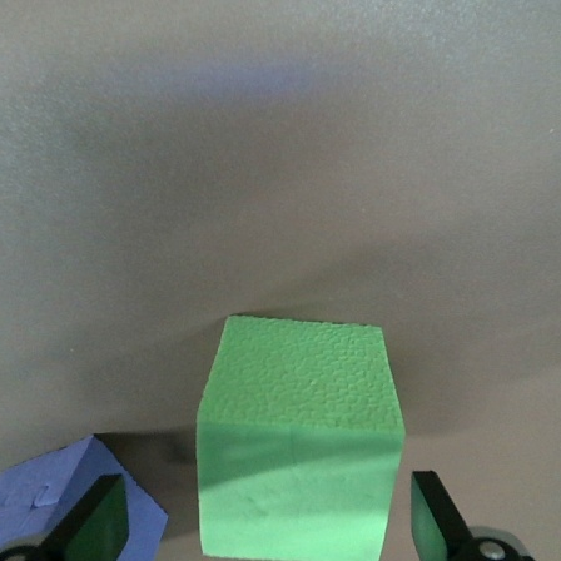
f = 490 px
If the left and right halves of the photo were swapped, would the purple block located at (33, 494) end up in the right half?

yes

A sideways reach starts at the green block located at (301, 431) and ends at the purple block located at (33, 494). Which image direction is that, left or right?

left

